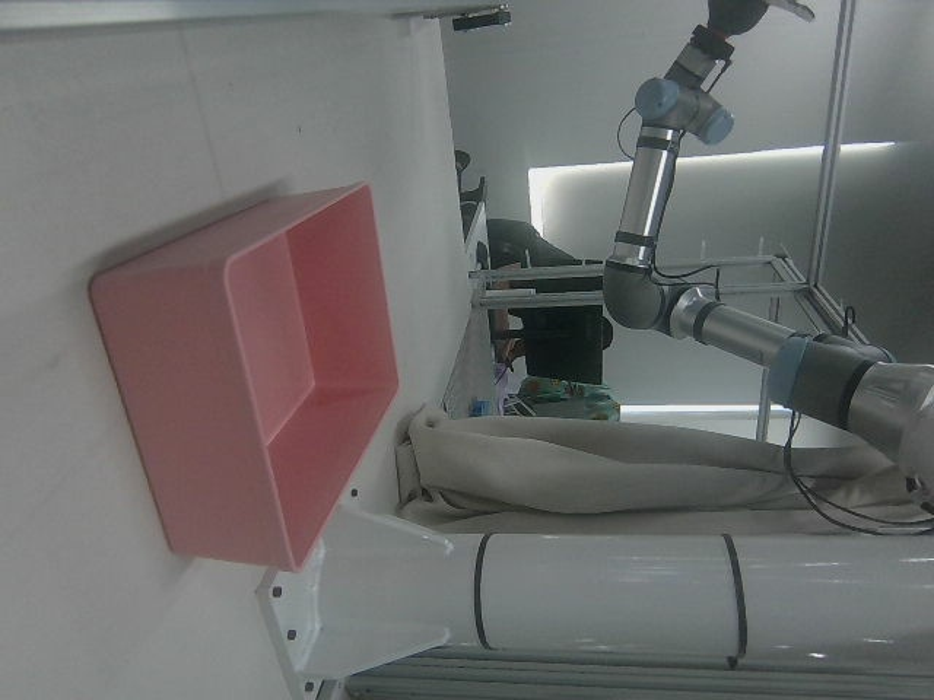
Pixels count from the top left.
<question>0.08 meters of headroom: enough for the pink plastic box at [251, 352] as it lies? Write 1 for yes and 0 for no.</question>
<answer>0</answer>
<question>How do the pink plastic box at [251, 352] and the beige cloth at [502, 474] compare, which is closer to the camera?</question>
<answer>pink plastic box</answer>
